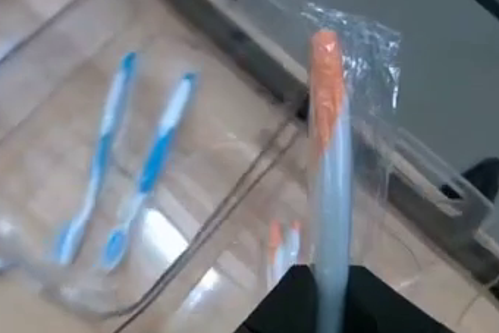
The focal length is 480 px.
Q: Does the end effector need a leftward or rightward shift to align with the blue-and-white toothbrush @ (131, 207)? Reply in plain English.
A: That's left.
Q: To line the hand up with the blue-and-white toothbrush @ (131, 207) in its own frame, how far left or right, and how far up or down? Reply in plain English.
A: Go 129 mm left and 78 mm down.
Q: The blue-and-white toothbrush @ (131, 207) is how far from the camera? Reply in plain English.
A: The depth is 372 mm.
